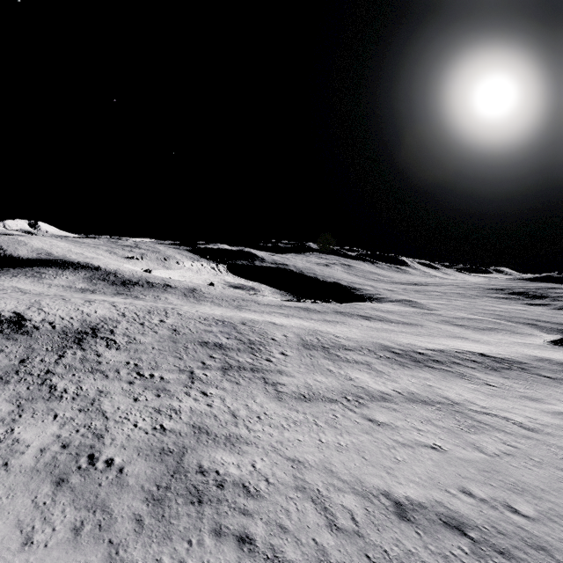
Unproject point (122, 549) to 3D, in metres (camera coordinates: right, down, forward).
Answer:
(-5.36, 9.04, 9.50)

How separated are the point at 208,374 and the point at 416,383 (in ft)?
67.8

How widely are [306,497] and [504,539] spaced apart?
7.40 m

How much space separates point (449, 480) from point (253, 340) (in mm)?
27024

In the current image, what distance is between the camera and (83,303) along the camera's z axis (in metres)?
46.3

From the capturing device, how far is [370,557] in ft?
31.3

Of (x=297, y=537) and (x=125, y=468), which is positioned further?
(x=125, y=468)

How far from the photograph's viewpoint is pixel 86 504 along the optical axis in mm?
11391

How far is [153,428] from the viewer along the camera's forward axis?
17.3 m

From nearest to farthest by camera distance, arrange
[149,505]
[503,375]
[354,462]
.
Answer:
[149,505] → [354,462] → [503,375]

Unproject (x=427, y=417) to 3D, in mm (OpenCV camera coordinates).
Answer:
(10935, 10147, 21016)

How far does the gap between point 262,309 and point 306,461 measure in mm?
62068

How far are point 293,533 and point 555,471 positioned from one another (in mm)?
14865

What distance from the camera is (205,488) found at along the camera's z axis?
12.5 metres

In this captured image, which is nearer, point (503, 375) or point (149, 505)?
point (149, 505)

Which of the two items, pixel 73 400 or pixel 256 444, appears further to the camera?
pixel 73 400

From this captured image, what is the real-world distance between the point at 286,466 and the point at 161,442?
725 cm

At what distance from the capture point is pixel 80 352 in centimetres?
2844

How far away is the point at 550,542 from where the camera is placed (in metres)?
10.4

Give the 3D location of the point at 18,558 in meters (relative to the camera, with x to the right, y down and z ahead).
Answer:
(-8.52, 8.95, 9.10)

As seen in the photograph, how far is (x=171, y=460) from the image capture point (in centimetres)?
1435

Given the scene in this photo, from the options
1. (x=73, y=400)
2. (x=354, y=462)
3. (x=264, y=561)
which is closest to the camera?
(x=264, y=561)

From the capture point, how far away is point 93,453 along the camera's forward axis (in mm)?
14609
